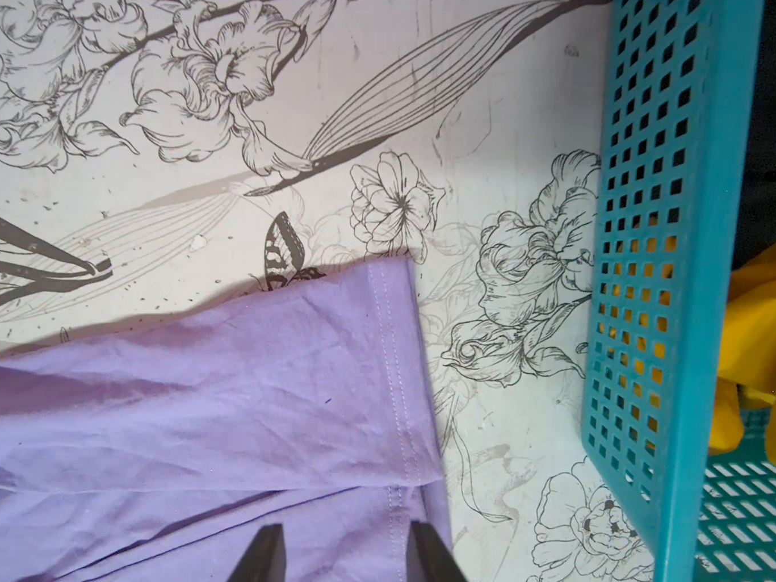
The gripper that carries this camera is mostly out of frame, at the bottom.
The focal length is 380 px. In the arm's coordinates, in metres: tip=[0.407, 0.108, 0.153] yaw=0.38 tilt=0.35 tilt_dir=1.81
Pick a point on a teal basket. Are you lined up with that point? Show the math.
Teal basket: pixel (665, 290)
Spot straight below the gripper: (337, 389)
Error right in the image ≈ 0.137 m
Error up in the image ≈ 0.059 m
Image right, in the arm's axes = (cos(yaw), sin(yaw)) = (cos(0.38), sin(0.38)) = (0.929, 0.371)
Image up, in the arm's axes = (-sin(yaw), cos(yaw)) = (-0.371, 0.929)
Move = error right × image right + error up × image up = 0.137 × (0.929, 0.371) + 0.059 × (-0.371, 0.929) = (0.105, 0.106) m
Target = tip + move = (0.407, 0.108) + (0.105, 0.106) = (0.512, 0.214) m
Length of the move = √(0.105² + 0.106²) = 0.149 m
Lined up (within 0.02 m)? 0.149 ≥ 0.02, so no
